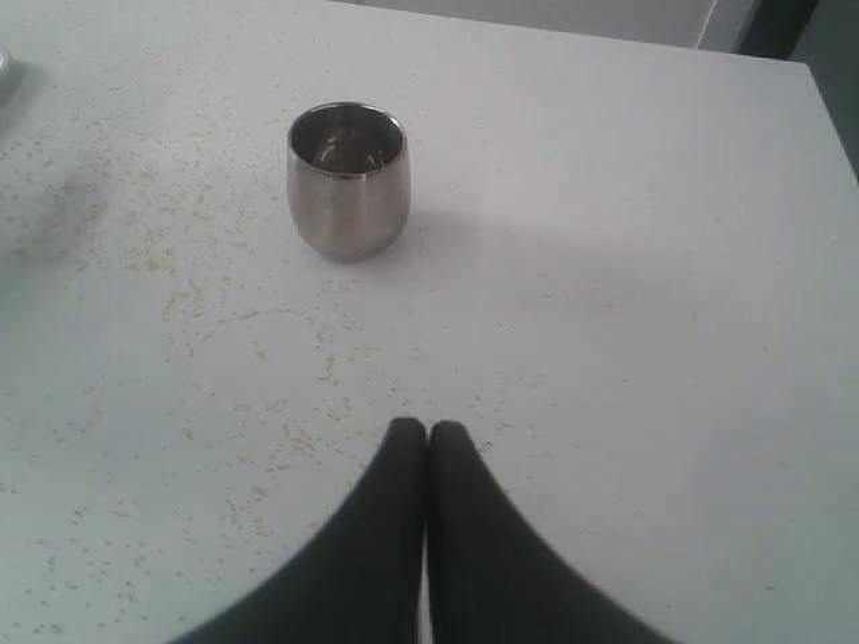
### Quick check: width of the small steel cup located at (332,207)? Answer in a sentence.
The width of the small steel cup located at (332,207) is 70 mm.

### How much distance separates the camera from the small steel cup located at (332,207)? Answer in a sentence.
As far as I can tell, the small steel cup located at (332,207) is 368 mm from the camera.

